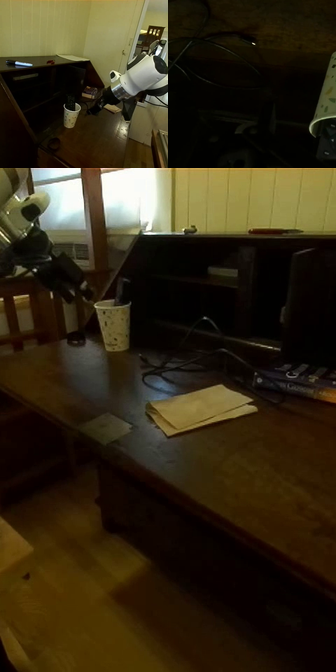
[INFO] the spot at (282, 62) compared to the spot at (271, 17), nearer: the spot at (271, 17)
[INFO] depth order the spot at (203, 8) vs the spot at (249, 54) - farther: the spot at (249, 54)
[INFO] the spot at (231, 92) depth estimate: 0.491 meters
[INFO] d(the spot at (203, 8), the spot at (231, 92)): 0.215 meters
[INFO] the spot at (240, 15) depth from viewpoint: 0.303 meters
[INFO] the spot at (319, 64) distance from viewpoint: 0.331 meters
